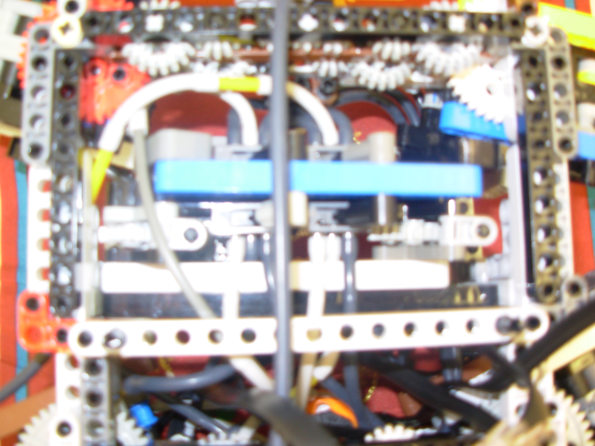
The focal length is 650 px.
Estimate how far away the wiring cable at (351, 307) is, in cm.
19.1
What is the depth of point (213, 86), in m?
0.162
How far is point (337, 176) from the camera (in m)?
0.172
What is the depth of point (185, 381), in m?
0.183
